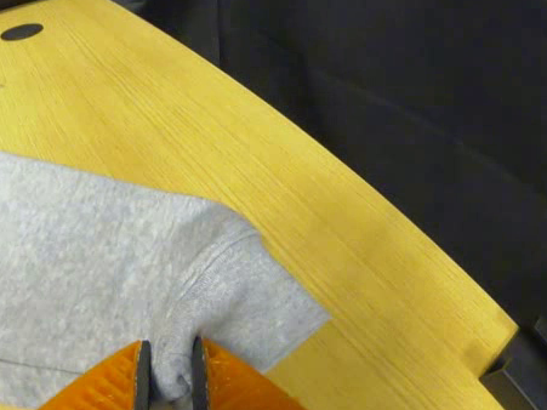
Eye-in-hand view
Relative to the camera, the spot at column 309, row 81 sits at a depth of 827 millimeters.
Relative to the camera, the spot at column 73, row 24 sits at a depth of 401 millimeters.
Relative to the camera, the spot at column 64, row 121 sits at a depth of 264 millimeters.
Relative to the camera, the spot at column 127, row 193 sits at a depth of 215 millimeters.
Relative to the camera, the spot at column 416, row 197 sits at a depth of 822 millimeters.
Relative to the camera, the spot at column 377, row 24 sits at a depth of 651 millimeters.
